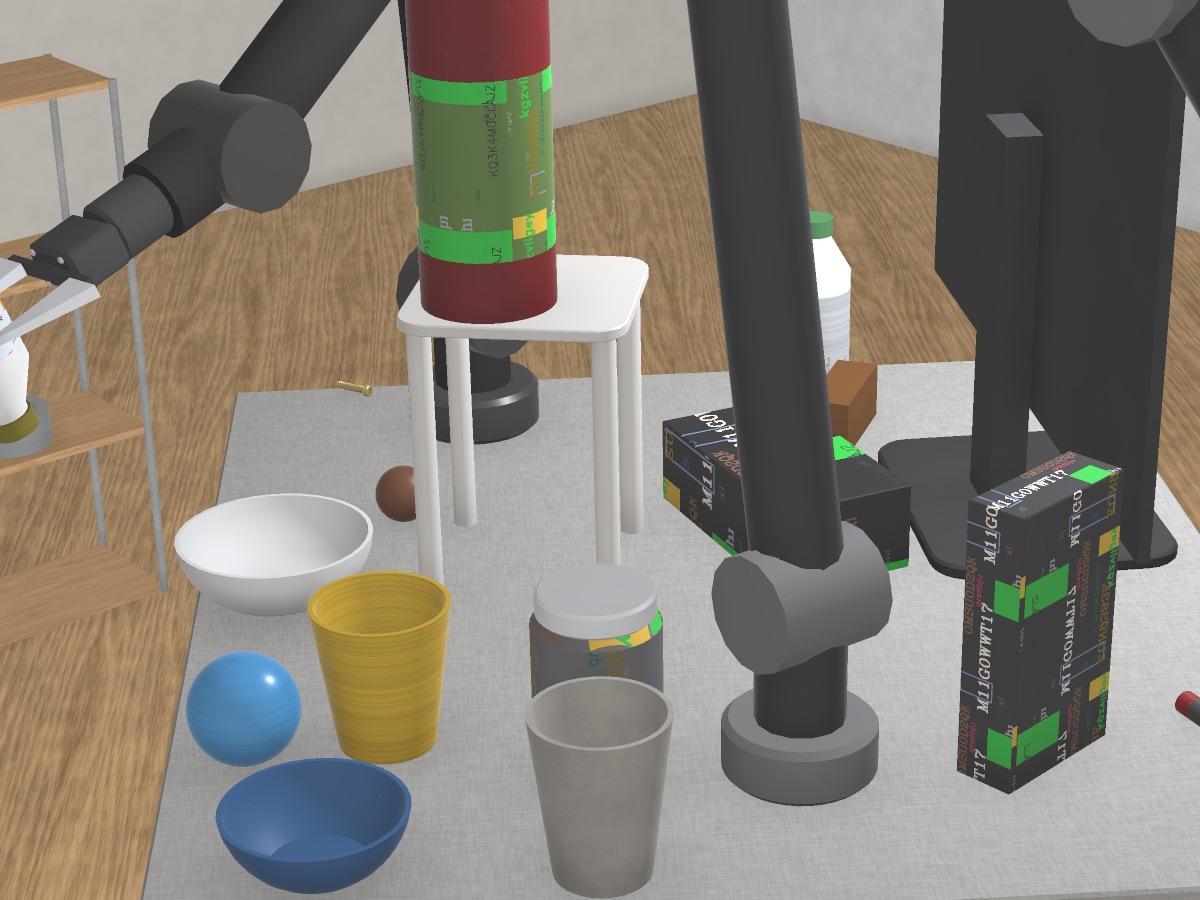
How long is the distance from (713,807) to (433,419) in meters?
0.341

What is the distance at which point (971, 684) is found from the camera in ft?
4.521

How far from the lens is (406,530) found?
5.643 feet

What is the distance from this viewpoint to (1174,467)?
377.4cm

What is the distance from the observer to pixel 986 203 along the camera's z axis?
1.658m

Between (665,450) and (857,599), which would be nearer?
(857,599)

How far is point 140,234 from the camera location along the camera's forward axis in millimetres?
1600

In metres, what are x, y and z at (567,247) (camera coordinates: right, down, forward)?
(-0.064, -0.397, 4.796)

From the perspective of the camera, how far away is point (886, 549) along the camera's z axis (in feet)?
5.372

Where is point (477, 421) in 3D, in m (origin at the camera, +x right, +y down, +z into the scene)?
(-0.092, -0.021, 1.845)

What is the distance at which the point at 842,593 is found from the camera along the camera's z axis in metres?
1.342

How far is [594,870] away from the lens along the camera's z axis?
50.70 inches

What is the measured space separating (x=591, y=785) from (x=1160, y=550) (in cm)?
55.1

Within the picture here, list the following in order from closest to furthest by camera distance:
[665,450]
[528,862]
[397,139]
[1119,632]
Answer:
1. [528,862]
2. [1119,632]
3. [665,450]
4. [397,139]

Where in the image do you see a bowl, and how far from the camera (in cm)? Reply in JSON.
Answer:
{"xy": [272, 550], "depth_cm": 166.6}

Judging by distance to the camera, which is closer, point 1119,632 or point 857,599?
point 857,599

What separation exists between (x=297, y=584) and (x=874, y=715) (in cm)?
38.9

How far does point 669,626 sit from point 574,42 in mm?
4080
